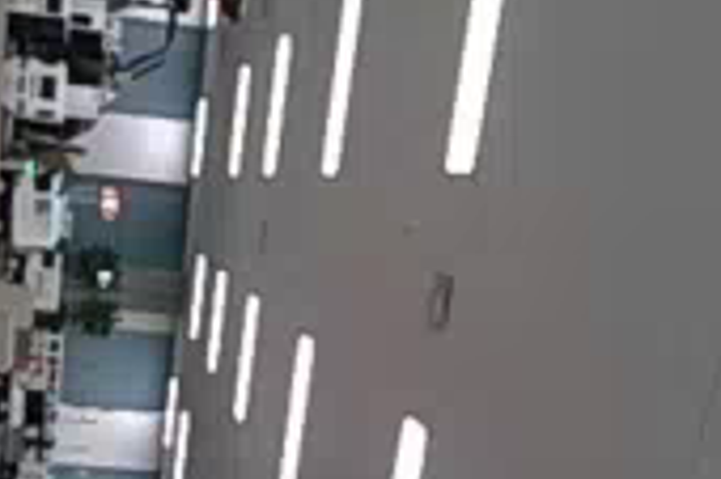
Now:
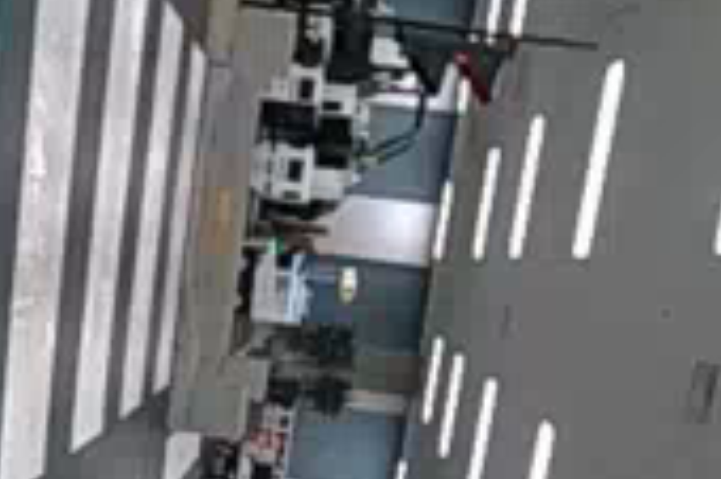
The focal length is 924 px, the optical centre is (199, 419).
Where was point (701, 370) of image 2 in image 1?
[439, 281]
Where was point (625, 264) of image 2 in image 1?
[369, 183]
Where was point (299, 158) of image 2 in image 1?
[51, 75]
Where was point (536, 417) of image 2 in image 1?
[295, 331]
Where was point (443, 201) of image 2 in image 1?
[198, 118]
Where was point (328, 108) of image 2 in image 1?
[78, 21]
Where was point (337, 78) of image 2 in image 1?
out of view
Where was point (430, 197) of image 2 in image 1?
[185, 114]
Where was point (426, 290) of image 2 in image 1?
[186, 208]
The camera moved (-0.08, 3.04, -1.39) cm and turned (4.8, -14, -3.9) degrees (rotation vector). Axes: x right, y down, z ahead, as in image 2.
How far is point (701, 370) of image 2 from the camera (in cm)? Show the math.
In image 1: (439, 281)
Lens distortion: small
Without the rotation = (439, 281) rotated by (-4.8, 14, 3.9) degrees = (706, 376)
Parallax in y = 376 - 370 = 6 px, too small to triangulate
Depth by eye ≈ 390.4 cm
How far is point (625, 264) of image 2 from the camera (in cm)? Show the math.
In image 1: (369, 183)
Lens distortion: small
Without the rotation = (369, 183) rotated by (-4.8, 14, 3.9) degrees = (628, 269)
Parallax in y = 269 - 264 = 5 px, too small to triangulate
Depth by eye ≈ 521.6 cm
